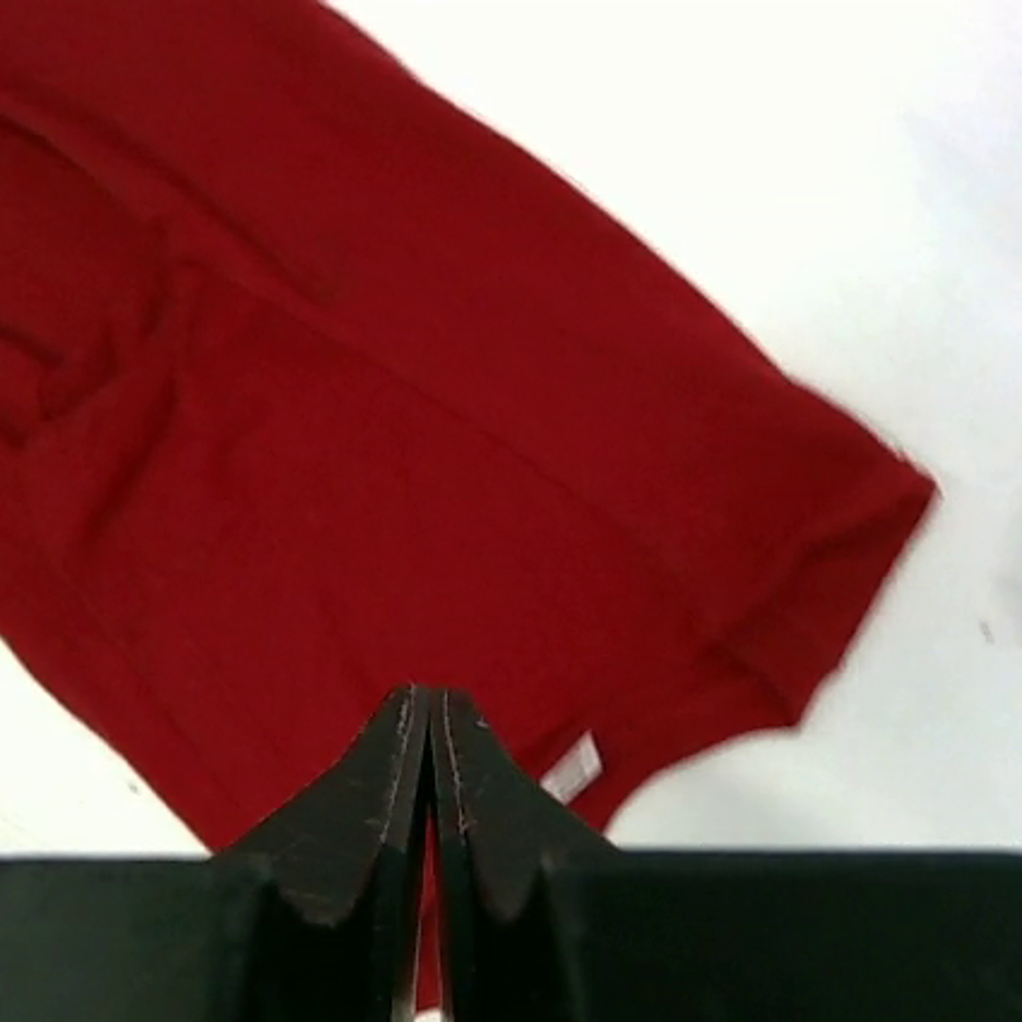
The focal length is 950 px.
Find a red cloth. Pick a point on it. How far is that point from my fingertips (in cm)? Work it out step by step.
Where the fingertips would meet: at (427, 706), depth ~ 14.9 cm
Red cloth: at (268, 395), depth ~ 32.1 cm
Forward = object depth - fingertip depth = 32.1 - 14.9 = 17.2 cm
Right of the fingertips ~ -5.4 cm
Down from the fingertips ~ -8.1 cm
Straight-line distance = sqrt(forward**2 + right**2 + down**2) = sqrt(17.2**2 + (-5.4)**2 + (-8.1)**2) = 19.8 cm
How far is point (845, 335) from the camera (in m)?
0.304
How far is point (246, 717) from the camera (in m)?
0.343
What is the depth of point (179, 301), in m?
0.321
